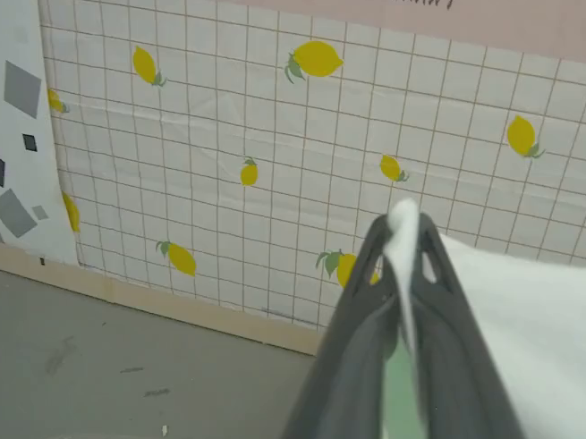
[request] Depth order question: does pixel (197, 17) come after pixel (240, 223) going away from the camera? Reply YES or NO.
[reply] NO.
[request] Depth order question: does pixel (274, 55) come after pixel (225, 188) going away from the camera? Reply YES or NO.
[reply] NO.
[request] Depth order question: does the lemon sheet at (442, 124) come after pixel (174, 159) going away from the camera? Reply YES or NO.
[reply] NO.
